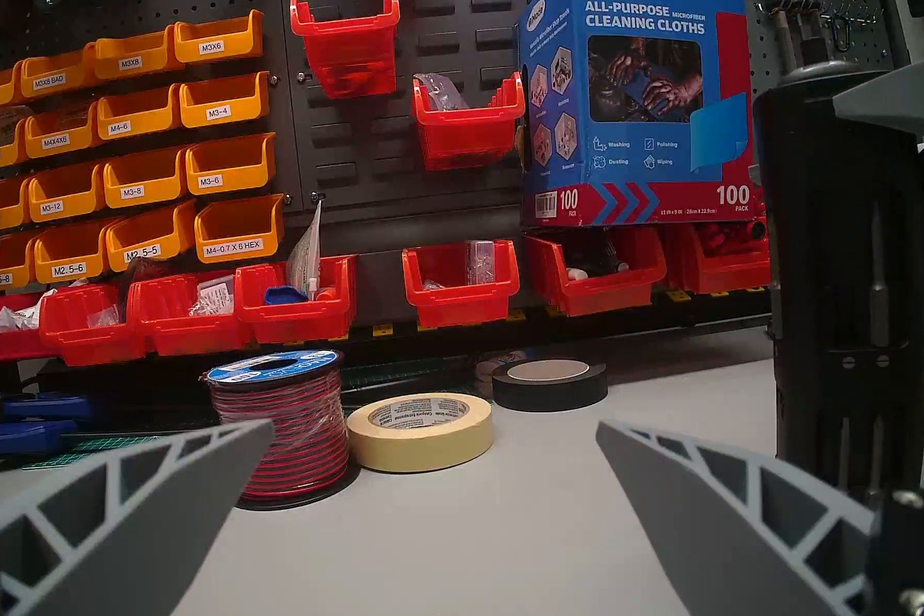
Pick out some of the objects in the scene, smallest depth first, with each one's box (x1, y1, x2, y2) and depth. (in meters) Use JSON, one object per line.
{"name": "beige masking tape roll", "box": [347, 393, 494, 473], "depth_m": 0.351}
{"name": "black tape roll", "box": [492, 358, 608, 412], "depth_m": 0.437}
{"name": "red plastic bin", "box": [234, 256, 356, 344], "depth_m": 0.458}
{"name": "red plastic bin", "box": [402, 240, 520, 328], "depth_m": 0.458}
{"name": "red plastic bin", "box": [39, 283, 146, 366], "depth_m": 0.459}
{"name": "red plastic bin", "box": [658, 220, 771, 293], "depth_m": 0.470}
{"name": "red plastic bin", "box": [129, 273, 250, 356], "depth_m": 0.477}
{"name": "red plastic bin", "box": [525, 226, 667, 317], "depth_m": 0.478}
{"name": "red plastic bin", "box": [413, 72, 525, 171], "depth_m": 0.484}

